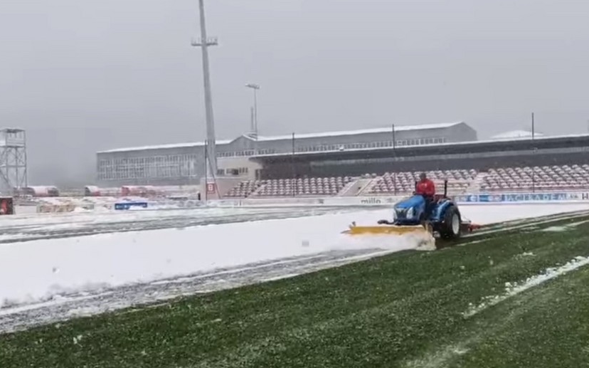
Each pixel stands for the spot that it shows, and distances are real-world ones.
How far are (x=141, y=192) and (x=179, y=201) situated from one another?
60.0ft

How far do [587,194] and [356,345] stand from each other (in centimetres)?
3800

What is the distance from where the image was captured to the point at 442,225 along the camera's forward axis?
47.7 ft

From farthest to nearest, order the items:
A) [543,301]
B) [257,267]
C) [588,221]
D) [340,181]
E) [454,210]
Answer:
[340,181] → [588,221] → [454,210] → [257,267] → [543,301]

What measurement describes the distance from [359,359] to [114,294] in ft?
15.0

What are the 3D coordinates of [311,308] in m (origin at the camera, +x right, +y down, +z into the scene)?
(0.18, 1.35, 7.09)

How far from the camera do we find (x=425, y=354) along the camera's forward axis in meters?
5.23

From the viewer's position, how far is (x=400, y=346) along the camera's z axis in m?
5.46

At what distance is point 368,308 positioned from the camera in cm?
700

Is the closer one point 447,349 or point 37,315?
point 447,349

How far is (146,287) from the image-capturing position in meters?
9.15

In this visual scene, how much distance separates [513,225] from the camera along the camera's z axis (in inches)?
734

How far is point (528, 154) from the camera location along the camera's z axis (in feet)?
178

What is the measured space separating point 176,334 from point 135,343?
43 centimetres

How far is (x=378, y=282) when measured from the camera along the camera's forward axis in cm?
868

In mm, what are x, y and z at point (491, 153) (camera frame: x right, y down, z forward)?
(16839, -2609, 55798)

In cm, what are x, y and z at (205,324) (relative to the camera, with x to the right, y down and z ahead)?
(-86, 137, 638)

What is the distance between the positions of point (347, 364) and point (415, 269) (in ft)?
16.5

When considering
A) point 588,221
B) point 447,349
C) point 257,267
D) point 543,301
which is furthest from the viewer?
point 588,221

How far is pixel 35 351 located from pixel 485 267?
257 inches

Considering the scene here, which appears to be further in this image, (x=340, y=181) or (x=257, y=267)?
(x=340, y=181)

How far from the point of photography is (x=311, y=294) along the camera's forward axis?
26.1 feet
